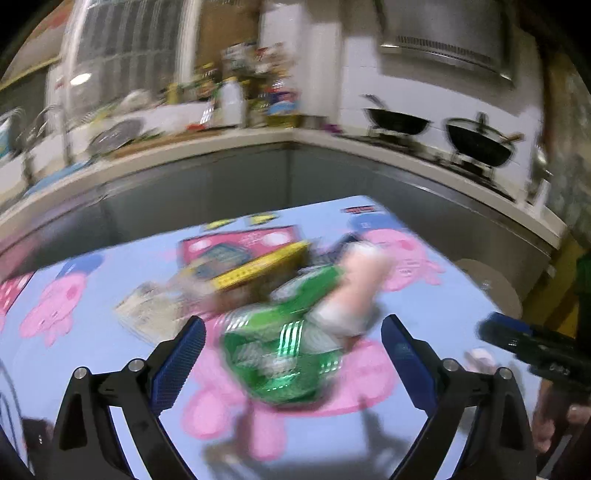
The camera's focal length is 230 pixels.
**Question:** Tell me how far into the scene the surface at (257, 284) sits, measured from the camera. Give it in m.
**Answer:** About 0.225 m

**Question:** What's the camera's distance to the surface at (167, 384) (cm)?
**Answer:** About 6.7 cm

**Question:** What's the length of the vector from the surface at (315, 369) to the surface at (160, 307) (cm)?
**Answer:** About 19.4 cm

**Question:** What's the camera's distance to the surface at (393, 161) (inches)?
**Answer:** About 25.7 in

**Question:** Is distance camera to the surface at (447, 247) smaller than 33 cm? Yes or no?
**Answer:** No

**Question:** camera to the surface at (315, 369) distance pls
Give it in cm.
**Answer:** About 16.2 cm

